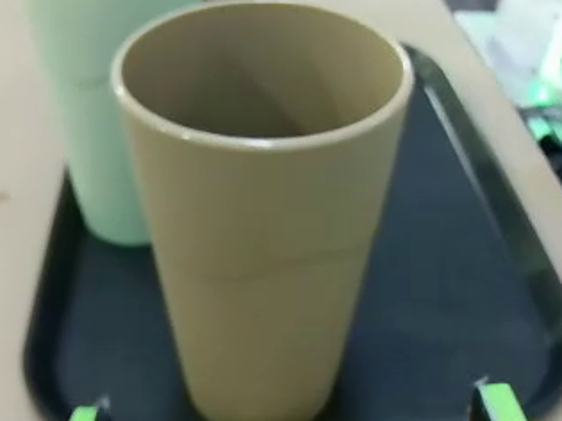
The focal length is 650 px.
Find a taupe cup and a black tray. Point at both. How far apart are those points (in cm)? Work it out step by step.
Taupe cup: pixel (264, 104), depth ≈ 23.1 cm
Black tray: pixel (462, 304), depth ≈ 31.3 cm
Difference in the image plane ≈ 13.6 cm
Depth difference = 31.3 - 23.1 = 8.2 cm
Total distance = sqrt(difference in the image plane^2 + depth difference^2) = sqrt(13.6^2 + 8.2^2) = 15.9 cm
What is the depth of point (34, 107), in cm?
45.8
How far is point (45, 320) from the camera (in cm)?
29.7
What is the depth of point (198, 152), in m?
0.157
